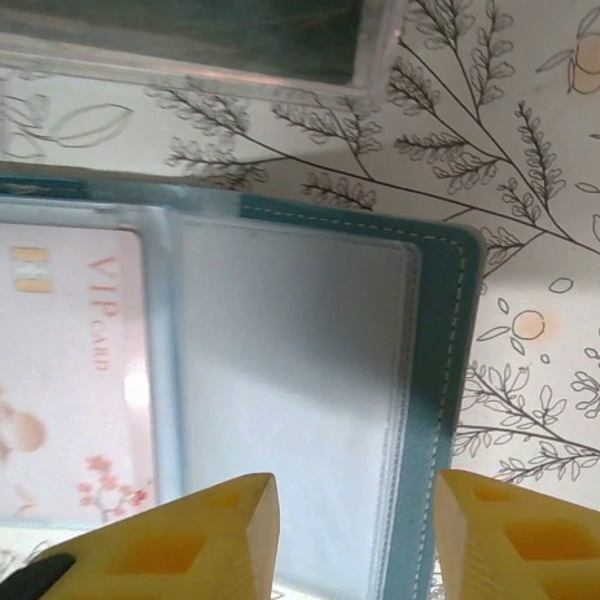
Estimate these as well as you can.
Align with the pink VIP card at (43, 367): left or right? Left.
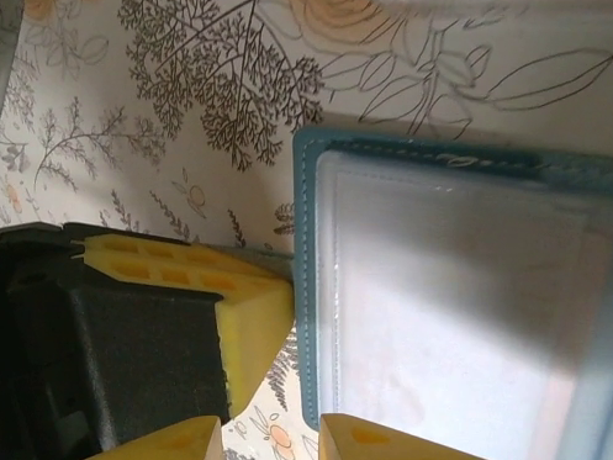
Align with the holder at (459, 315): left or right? Right.
